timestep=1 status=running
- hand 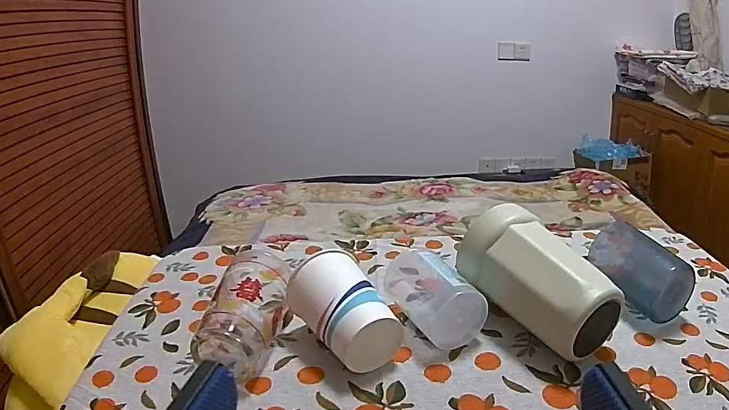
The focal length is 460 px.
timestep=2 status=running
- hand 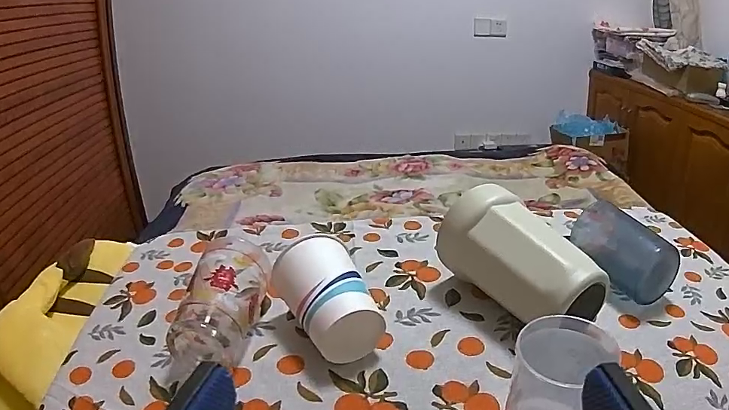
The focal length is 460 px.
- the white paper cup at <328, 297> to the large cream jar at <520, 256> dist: 0.146 metres
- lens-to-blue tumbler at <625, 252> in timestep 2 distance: 0.387 metres
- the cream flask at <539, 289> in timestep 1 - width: 0.075 metres
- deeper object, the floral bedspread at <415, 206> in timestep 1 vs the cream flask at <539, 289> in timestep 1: the floral bedspread
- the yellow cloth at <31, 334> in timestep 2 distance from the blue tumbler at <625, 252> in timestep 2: 0.673 metres
